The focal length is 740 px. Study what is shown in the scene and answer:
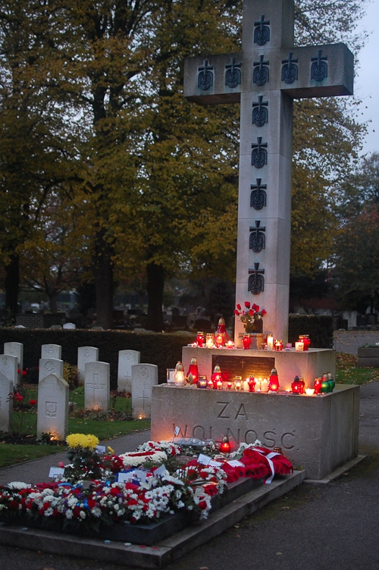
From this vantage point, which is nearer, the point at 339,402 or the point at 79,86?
the point at 339,402

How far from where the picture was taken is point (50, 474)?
708 cm

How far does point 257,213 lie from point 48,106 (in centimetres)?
1731

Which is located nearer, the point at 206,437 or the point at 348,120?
the point at 206,437

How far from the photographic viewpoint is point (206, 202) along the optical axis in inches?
1002

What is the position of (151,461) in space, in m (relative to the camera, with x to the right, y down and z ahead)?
(-0.37, 1.76, 7.30)

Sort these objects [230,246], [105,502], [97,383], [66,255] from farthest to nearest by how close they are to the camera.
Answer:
1. [66,255]
2. [230,246]
3. [97,383]
4. [105,502]

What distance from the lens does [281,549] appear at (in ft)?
20.6

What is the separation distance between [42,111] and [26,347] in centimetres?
918

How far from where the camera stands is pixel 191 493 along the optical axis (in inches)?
251

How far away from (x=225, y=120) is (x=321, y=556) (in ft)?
67.3

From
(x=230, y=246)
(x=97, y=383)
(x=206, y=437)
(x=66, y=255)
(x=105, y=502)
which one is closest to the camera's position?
(x=105, y=502)

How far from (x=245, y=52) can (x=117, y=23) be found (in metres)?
18.3

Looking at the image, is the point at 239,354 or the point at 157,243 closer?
the point at 239,354

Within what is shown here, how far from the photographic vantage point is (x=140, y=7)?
26922 mm

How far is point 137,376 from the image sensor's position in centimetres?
1452

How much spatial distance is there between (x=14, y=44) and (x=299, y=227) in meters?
12.2

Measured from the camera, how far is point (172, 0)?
26.8m

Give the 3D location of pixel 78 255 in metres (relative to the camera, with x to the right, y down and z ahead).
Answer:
(-5.26, -1.38, 34.88)

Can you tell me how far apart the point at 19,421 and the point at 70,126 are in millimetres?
15120

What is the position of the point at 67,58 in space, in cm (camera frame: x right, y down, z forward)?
(-421, -782, 2544)

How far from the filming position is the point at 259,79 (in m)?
10.1

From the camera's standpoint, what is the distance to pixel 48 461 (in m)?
9.62
